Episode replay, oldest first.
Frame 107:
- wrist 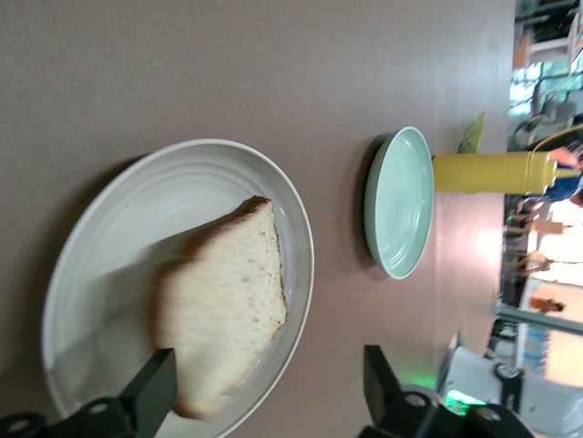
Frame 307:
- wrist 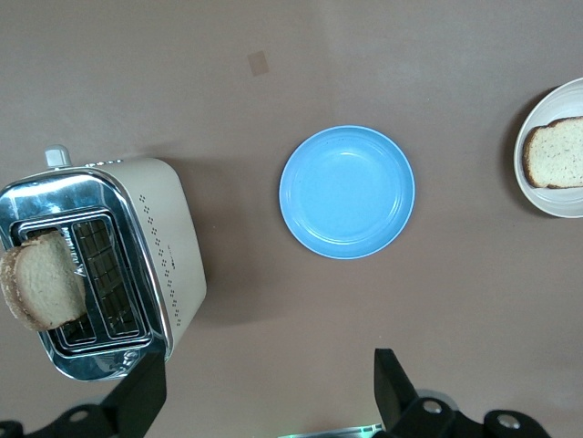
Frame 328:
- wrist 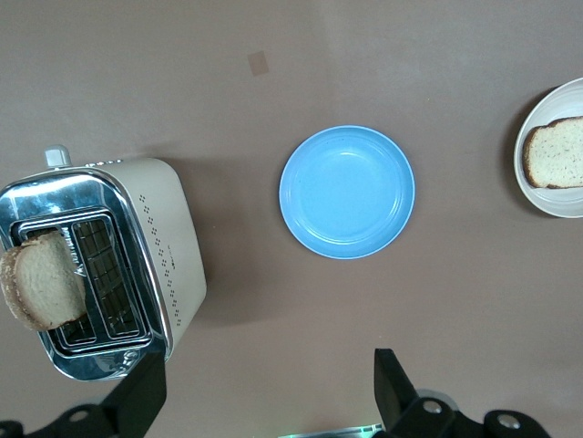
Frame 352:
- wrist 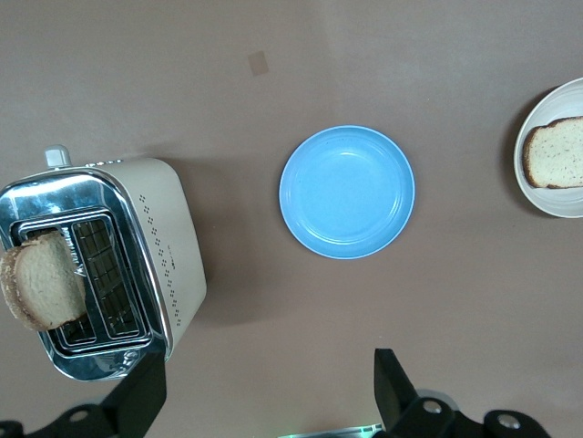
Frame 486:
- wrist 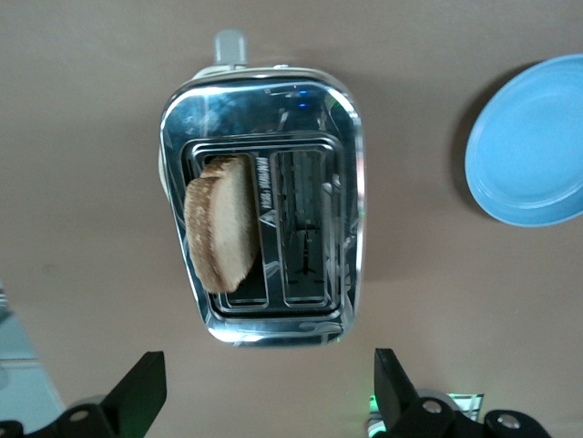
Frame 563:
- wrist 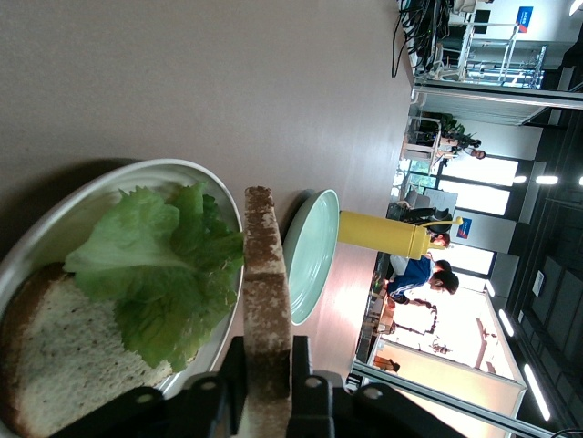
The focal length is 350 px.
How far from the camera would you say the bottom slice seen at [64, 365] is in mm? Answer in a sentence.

The bottom slice seen at [64, 365] has a depth from the camera of 175 mm.

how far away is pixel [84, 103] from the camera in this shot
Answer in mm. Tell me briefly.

The distance from the camera to pixel [84, 103] is 174 mm.

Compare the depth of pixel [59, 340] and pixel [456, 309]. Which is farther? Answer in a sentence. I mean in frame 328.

Looking at pixel [59, 340] and pixel [456, 309], the one further back is pixel [456, 309].

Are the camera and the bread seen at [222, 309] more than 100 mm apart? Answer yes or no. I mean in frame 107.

yes

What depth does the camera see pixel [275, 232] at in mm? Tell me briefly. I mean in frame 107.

In camera coordinates, pixel [275, 232] has a depth of 215 mm.

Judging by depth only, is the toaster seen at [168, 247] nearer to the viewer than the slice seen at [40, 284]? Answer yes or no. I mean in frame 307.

no

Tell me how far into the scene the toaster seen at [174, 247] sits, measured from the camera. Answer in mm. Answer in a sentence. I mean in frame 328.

The camera sees the toaster seen at [174, 247] at a depth of 456 mm.

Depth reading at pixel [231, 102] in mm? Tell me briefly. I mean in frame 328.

The image puts pixel [231, 102] at a depth of 514 mm.

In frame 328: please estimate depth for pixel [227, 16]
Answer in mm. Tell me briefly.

The image puts pixel [227, 16] at a depth of 487 mm.

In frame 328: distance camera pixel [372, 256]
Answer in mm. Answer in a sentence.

The estimated depth of pixel [372, 256] from the camera is 568 mm.

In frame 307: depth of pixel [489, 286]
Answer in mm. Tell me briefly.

The distance between the lens and pixel [489, 286] is 577 mm.

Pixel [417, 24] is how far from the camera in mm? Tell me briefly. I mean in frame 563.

From the lens, pixel [417, 24] is about 1027 mm away.

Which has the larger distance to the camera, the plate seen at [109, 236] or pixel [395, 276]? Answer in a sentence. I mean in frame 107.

When the plate seen at [109, 236] and pixel [395, 276] are compared by camera distance, the farther is pixel [395, 276].

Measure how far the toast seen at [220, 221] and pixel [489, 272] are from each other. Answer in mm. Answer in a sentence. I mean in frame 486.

Measured in 3D, the distance from the toast seen at [220, 221] to pixel [489, 272] is 427 mm.

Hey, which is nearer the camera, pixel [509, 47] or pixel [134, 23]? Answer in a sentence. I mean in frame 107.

For pixel [509, 47] versus pixel [134, 23], closer to the camera is pixel [134, 23].

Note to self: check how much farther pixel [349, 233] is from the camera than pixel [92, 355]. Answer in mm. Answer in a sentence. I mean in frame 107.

The front-to-back separation from pixel [92, 355] back to pixel [349, 233] is 226 mm.

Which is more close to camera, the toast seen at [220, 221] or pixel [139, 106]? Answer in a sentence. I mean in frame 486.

In the depth comparison of the toast seen at [220, 221] and pixel [139, 106], the closer one is the toast seen at [220, 221].

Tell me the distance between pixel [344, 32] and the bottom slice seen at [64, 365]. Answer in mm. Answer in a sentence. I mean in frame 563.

The 3D distance between pixel [344, 32] and the bottom slice seen at [64, 365] comes to 511 mm.

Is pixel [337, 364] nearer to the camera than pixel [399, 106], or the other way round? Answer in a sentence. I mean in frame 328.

From the camera's viewpoint, the closer of pixel [399, 106] and pixel [337, 364] is pixel [399, 106].

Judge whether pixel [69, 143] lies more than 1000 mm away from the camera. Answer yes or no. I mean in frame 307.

no

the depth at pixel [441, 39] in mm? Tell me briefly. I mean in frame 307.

The image puts pixel [441, 39] at a depth of 490 mm.

